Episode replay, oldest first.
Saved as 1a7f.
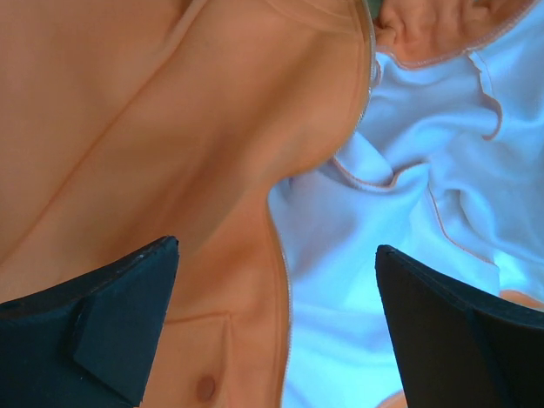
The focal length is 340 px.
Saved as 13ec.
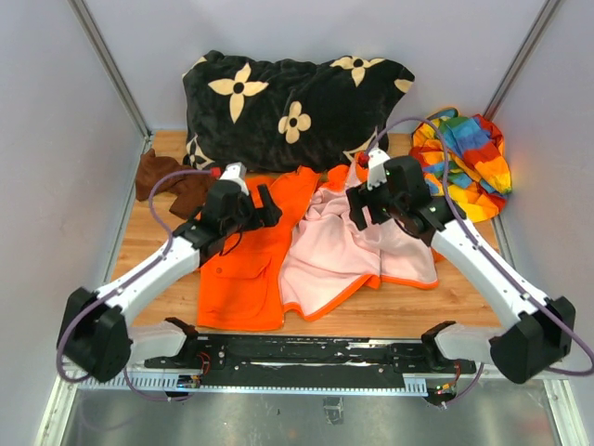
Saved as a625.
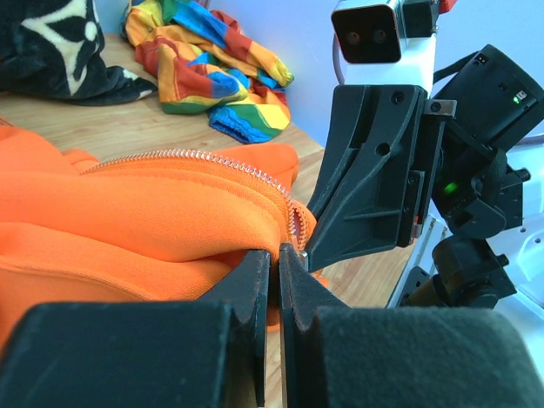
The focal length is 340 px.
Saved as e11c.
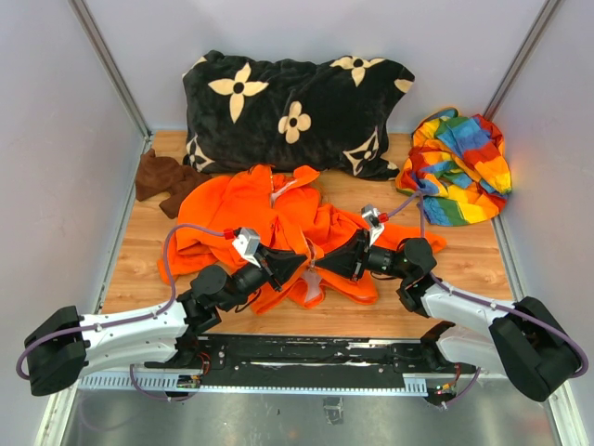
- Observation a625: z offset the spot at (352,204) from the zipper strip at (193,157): 54 mm
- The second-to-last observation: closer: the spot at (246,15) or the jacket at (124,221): the jacket at (124,221)
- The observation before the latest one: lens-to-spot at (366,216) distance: 197 mm
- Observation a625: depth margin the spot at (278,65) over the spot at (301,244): 555 mm
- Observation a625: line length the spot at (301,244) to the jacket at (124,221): 80 mm
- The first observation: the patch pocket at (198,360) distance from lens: 237 mm
